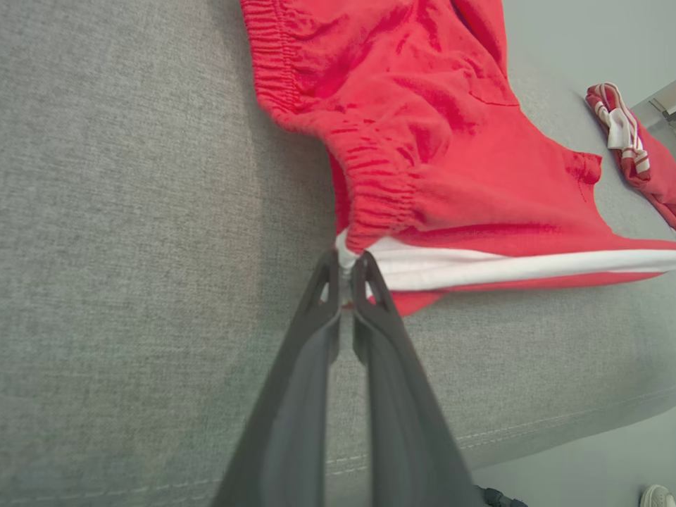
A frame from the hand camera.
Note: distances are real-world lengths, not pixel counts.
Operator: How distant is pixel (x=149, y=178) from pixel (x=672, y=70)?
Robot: 47.3 inches.
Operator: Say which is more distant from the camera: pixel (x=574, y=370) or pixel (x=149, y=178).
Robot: Pixel (x=574, y=370).
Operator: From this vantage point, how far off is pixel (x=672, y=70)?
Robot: 31.4 inches.
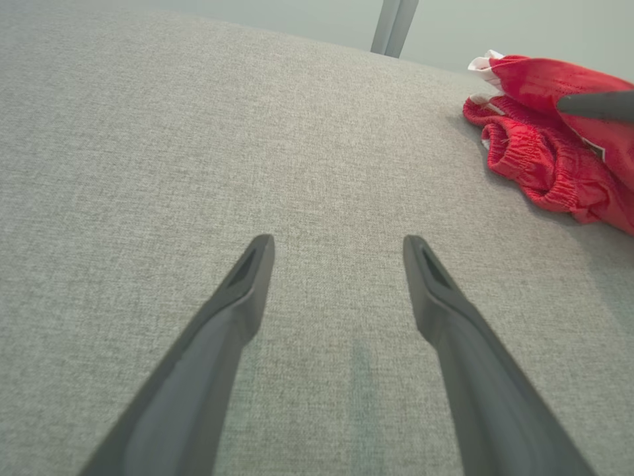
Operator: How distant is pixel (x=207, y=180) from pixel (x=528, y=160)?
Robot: 7.8 inches.
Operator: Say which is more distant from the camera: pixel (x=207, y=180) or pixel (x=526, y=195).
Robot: Pixel (x=526, y=195).
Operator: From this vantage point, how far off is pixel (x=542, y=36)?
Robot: 24.4 inches.
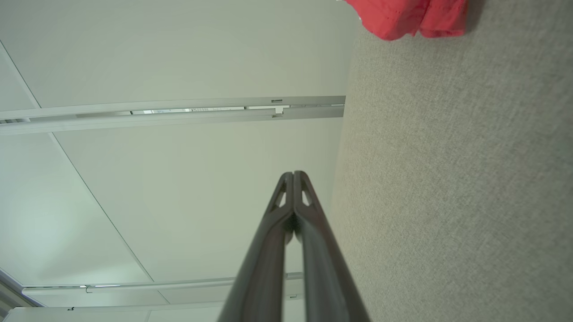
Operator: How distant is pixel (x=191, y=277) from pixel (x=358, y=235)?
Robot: 41.7 inches.
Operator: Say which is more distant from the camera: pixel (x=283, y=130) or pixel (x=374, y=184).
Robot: Pixel (x=283, y=130).
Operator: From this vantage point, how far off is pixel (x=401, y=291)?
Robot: 9.0 inches.
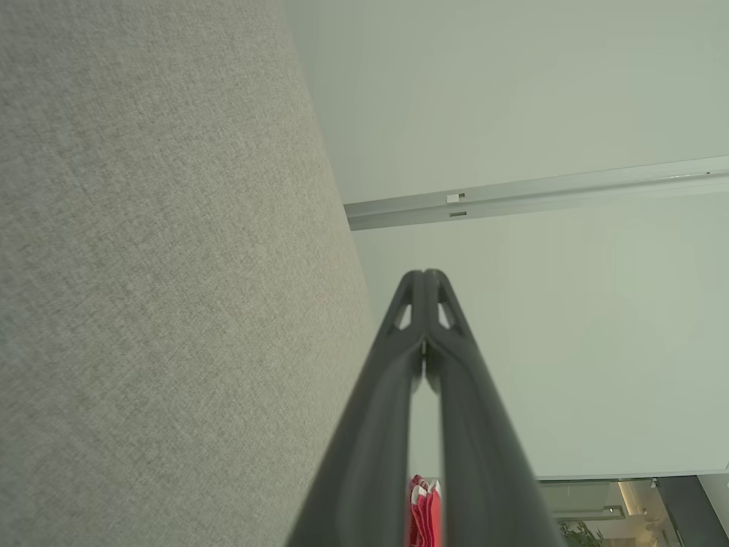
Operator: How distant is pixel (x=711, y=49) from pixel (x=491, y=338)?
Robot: 26.0 inches.
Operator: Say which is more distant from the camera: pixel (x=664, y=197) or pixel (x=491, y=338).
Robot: Pixel (x=491, y=338).
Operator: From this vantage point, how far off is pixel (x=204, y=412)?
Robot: 7.5 inches.
